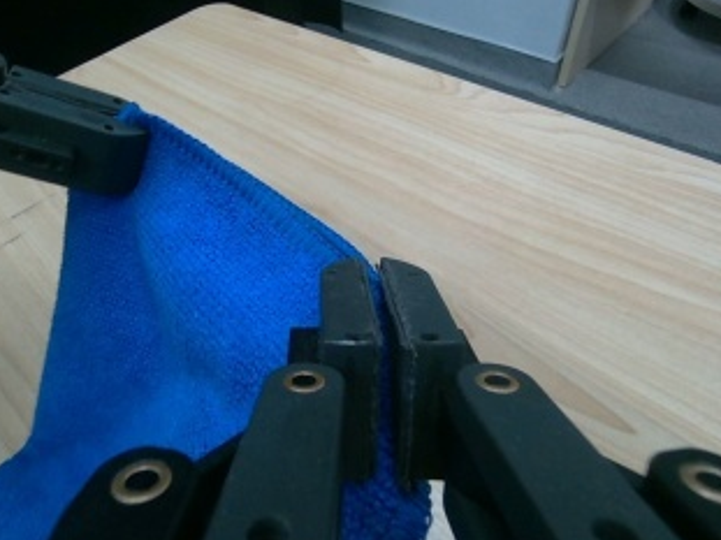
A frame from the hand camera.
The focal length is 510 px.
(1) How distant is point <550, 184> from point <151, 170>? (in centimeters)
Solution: 23
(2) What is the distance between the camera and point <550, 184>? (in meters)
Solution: 0.30
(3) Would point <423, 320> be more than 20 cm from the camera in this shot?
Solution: no
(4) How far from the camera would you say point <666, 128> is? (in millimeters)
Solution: 1264
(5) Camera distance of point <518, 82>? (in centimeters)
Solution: 143
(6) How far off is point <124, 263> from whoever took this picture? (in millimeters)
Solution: 154
